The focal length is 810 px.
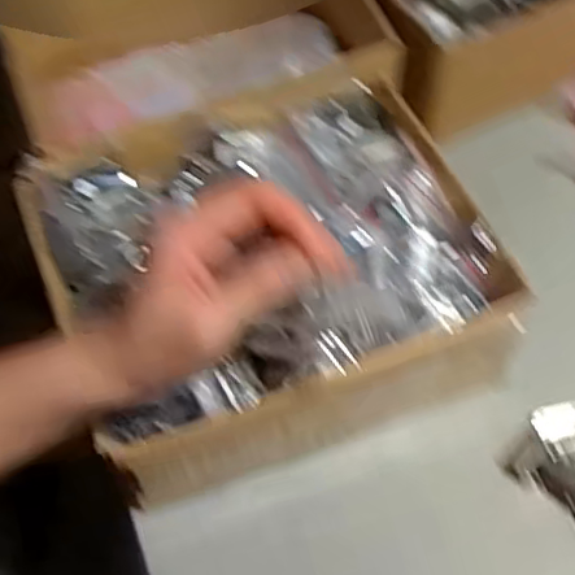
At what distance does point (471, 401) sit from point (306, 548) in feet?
0.559

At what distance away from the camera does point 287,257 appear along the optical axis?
402 millimetres

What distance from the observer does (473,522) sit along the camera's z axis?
60.1cm

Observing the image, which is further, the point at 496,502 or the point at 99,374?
the point at 496,502

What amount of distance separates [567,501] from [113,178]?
43.1cm

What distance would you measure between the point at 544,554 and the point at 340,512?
0.154 m

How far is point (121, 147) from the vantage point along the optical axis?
2.243 ft

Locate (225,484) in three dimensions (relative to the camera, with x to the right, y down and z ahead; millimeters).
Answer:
(-48, 151, 613)

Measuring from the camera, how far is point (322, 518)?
611 millimetres

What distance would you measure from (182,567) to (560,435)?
0.995ft

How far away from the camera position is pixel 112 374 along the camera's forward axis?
0.418m

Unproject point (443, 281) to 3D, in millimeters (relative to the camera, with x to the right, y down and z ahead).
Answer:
(113, -5, 583)

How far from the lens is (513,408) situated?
620 mm

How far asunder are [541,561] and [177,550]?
0.884 ft

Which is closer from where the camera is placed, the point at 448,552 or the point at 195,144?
the point at 448,552

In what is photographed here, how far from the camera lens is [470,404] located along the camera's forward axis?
2.044 feet

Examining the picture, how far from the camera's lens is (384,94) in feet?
2.197

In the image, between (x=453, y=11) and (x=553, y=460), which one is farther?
(x=453, y=11)

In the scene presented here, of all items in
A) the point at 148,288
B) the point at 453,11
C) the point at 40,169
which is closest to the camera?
the point at 148,288

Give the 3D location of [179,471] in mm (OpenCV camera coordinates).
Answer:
(-77, 131, 570)

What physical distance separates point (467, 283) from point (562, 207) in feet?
0.754

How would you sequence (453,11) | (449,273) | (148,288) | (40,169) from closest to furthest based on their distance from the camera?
1. (148,288)
2. (449,273)
3. (40,169)
4. (453,11)

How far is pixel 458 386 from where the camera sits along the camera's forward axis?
622 millimetres
